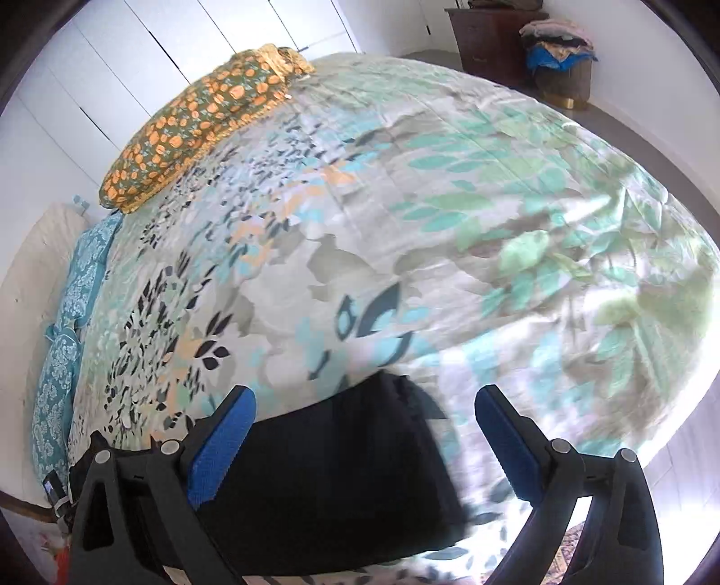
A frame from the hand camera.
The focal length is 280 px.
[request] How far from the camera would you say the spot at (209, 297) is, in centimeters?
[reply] 36.6 cm
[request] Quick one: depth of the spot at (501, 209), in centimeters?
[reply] 24.3 cm
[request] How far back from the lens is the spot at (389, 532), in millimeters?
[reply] 146 mm
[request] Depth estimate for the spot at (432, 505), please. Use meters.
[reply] 0.145 m
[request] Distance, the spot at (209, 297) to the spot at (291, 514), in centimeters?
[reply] 31.5 cm
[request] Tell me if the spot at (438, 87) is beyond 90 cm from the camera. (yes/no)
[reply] no
